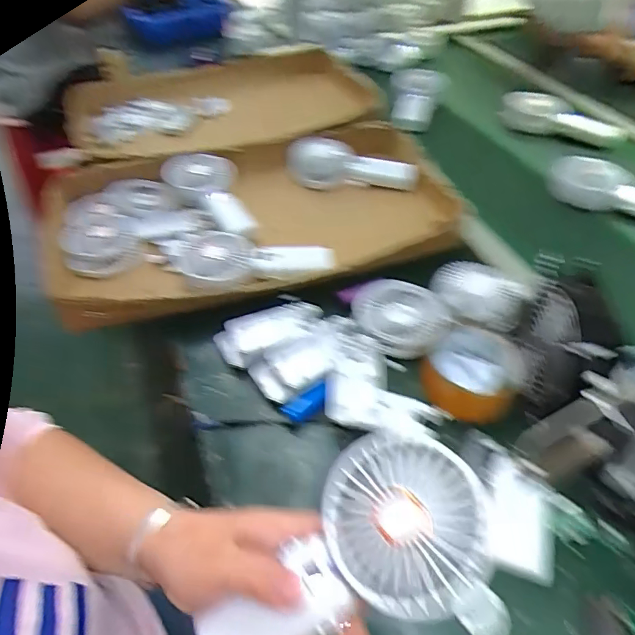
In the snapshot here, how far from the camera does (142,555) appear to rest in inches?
12.05

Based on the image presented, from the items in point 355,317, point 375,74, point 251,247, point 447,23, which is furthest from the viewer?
point 447,23

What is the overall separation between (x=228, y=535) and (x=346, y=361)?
9.22 inches

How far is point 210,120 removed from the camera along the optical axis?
0.872 meters

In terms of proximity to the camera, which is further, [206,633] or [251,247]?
[251,247]

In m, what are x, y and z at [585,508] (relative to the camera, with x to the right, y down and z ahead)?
(0.215, 0.153, 0.380)

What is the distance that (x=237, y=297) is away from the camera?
544 mm

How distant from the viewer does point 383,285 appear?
1.824 ft

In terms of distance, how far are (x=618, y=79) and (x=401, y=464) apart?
3.971 ft

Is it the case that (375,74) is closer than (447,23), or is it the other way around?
(375,74)

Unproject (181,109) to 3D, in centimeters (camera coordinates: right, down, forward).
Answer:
(-25.9, -39.6, 90.0)

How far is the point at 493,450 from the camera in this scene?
0.440 m

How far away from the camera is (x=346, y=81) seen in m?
0.858

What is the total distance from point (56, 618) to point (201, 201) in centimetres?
51.9

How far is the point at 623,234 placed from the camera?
0.703 meters

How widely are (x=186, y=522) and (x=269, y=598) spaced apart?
74mm

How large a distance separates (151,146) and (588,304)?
0.721 m

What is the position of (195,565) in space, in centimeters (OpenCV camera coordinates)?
(-7.0, 14.2, 27.0)

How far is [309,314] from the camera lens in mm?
526

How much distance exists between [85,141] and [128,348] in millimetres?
818

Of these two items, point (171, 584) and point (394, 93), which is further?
point (394, 93)

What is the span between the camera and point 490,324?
1.679 ft

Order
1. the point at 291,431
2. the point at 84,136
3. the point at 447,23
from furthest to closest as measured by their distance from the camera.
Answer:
the point at 447,23, the point at 84,136, the point at 291,431
